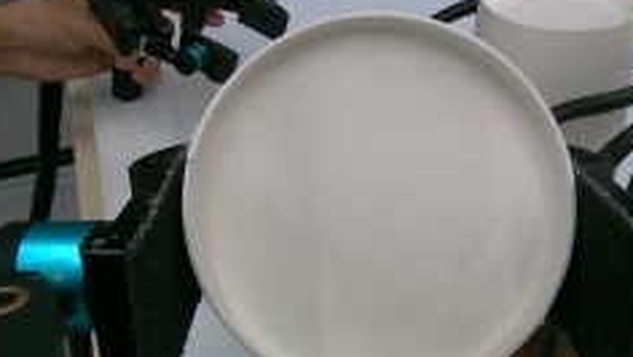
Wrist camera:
The photo places the point at <261, 237> at a depth of 4 inches.
The distance between the lens and the point at <240, 119> is 4 inches.
Relative to the camera, the point at <167, 339> sits at a depth of 3 inches.
